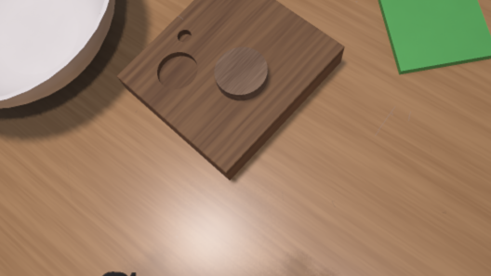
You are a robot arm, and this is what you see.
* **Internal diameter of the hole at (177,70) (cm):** 3.0
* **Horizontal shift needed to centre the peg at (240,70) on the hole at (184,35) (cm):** 5.6
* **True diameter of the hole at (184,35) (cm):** 1.1
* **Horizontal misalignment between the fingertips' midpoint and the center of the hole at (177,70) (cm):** 15.7
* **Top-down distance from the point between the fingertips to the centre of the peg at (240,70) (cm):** 14.0
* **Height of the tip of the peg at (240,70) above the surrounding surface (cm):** 0.9
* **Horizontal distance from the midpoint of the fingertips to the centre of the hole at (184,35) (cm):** 18.2
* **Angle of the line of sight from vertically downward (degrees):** 21
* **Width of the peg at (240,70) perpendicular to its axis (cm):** 3.6
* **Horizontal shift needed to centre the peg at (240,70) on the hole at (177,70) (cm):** 4.7
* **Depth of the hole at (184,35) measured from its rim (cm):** 0.6
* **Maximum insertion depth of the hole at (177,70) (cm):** 0.6
